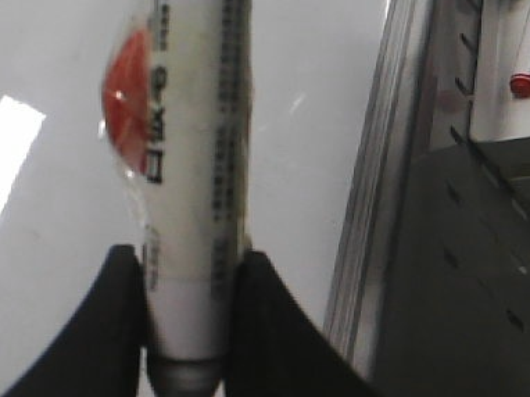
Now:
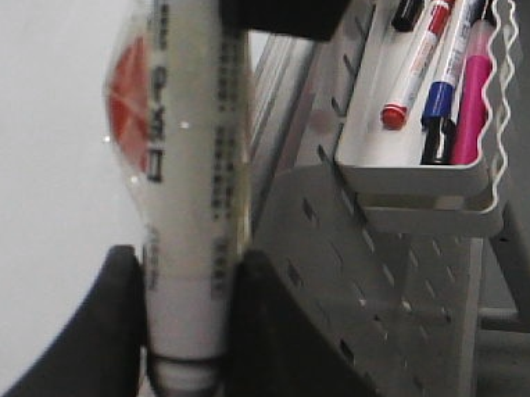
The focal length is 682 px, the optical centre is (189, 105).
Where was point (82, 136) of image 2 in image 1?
hidden
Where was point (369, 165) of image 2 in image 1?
[506, 138]
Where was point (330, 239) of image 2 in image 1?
[479, 215]
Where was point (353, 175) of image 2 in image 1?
[491, 150]
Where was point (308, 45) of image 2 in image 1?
[422, 42]
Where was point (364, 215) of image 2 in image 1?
[510, 187]
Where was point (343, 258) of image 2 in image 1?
[495, 231]
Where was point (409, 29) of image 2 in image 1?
out of view
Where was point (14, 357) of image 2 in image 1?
hidden
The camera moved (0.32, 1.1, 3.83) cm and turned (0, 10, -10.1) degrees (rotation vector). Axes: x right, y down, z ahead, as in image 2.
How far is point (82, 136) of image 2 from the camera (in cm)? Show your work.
Match in image 1: hidden, so can't triangulate
Estimated depth ~ 24.1 cm
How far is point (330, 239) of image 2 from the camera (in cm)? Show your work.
Match in image 1: (479, 215)
Lens distortion: small
Corrected for the turn = (479, 215) rotated by (0, -10, 10.1) degrees = (325, 246)
Parallax in y = 246 - 239 = 7 px, too small to triangulate
Estimated depth ~ 41.5 cm
